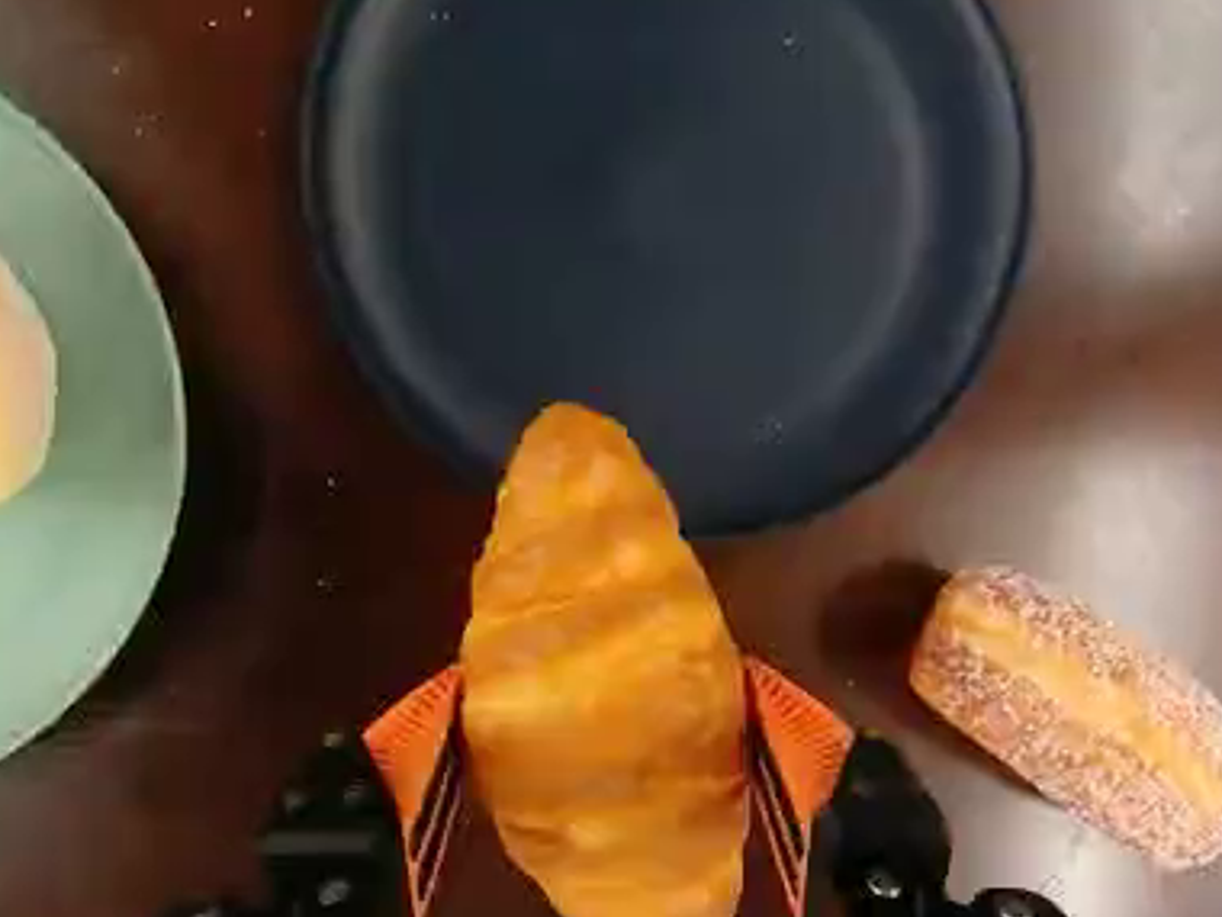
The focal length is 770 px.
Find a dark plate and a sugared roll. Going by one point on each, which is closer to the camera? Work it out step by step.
Dark plate: pixel (670, 152), depth ≈ 28.0 cm
Sugared roll: pixel (1091, 719), depth ≈ 25.1 cm
Comparison: 25.1 < 28.0
Closer: sugared roll
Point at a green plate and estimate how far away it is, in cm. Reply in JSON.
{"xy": [27, 638], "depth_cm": 26.6}
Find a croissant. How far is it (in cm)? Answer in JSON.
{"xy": [612, 706], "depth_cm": 15.8}
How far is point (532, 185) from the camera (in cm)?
27.7
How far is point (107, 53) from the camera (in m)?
0.264
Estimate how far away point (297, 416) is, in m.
0.278
